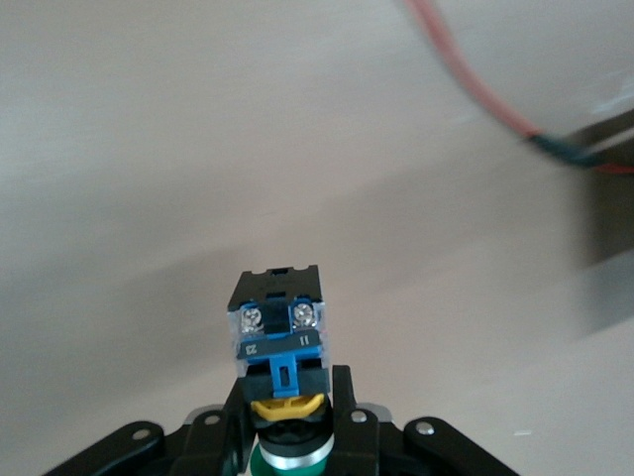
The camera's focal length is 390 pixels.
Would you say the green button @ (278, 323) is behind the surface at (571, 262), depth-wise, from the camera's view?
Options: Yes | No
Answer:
No
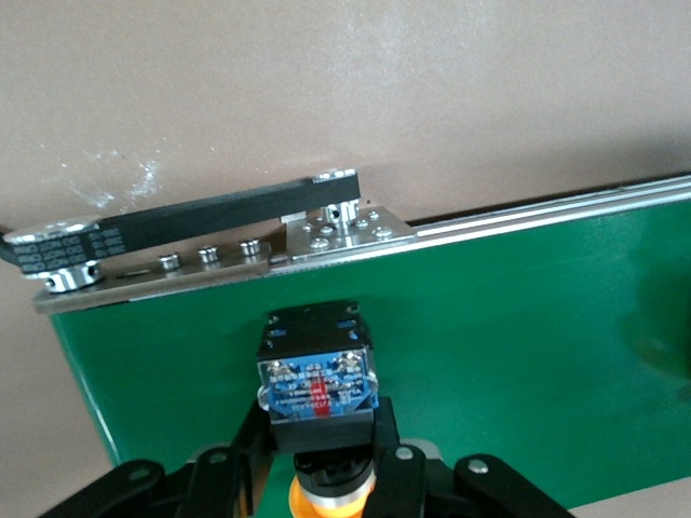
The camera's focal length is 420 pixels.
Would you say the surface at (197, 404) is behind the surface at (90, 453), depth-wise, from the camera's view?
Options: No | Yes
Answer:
No
